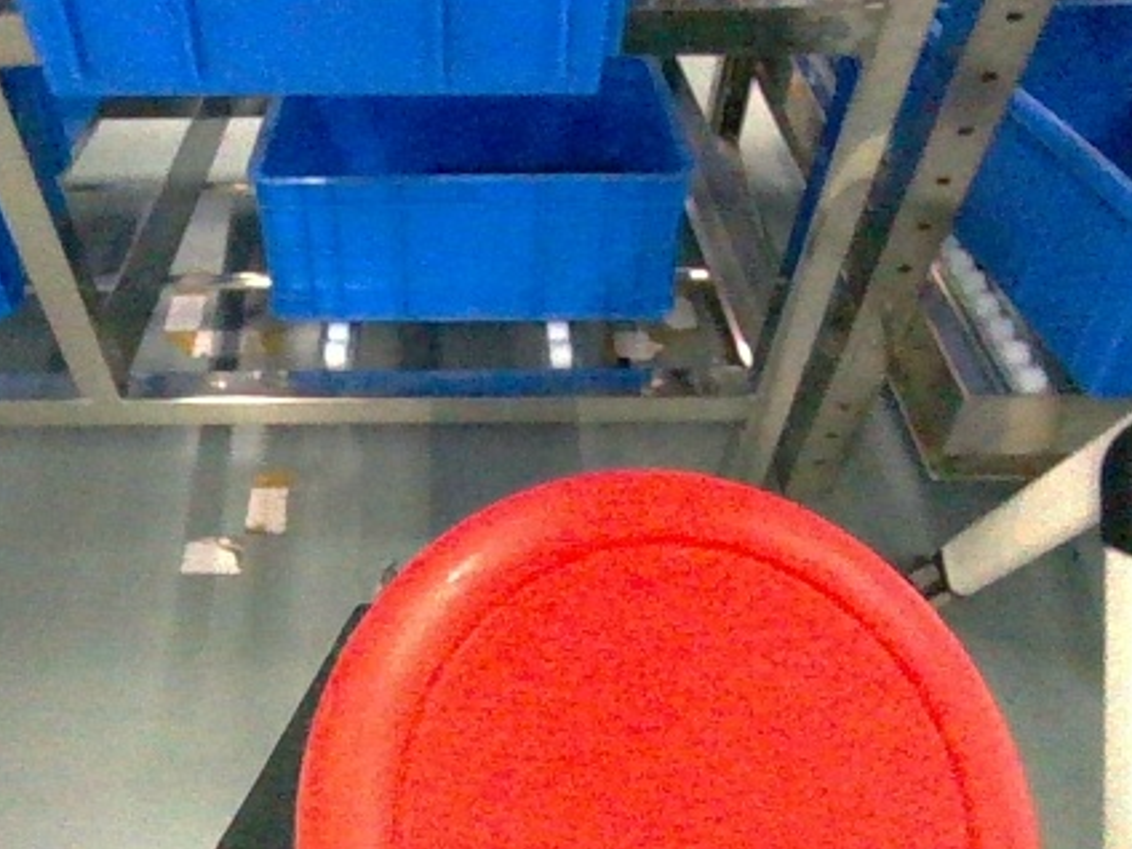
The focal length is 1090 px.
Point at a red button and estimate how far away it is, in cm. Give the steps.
Location: (668, 767)
Edges: (308, 746), (1013, 746)
Size in the image = 1013 - 308 = 705 px
Real size ~ 4.1 cm
Distance from the camera = focal length * real size / size in the image = 1090 * 4.1 / 705 = 6.3 cm
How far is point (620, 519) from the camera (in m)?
0.065
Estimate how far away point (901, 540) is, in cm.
125.2
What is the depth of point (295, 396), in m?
1.052
